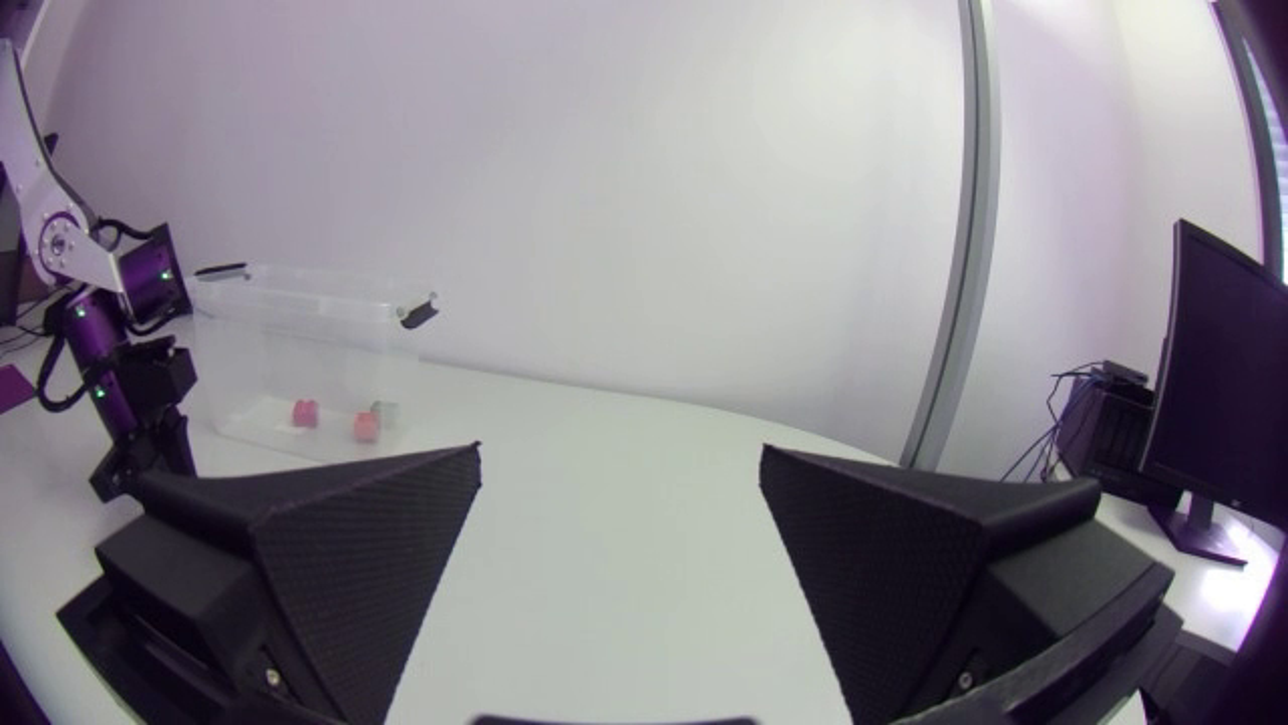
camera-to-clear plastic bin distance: 35.9 centimetres.
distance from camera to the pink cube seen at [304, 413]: 37.6 centimetres.
